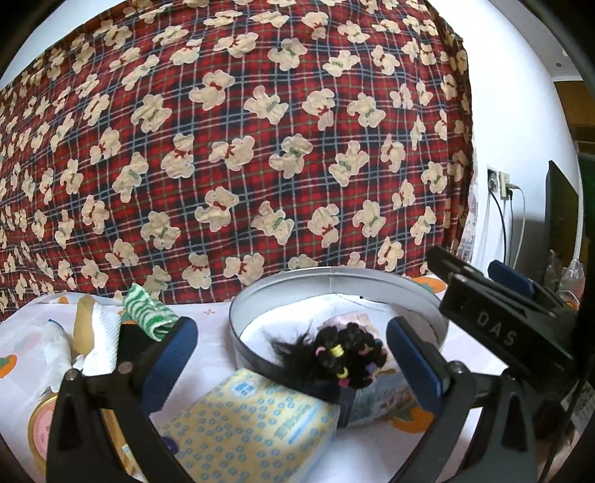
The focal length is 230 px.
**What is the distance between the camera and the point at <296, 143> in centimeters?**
33.9 cm

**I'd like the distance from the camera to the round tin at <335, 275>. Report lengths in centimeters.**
39.6 cm

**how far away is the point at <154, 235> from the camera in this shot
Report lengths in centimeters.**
34.5 cm

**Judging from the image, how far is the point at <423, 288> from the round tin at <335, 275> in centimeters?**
15.9 cm

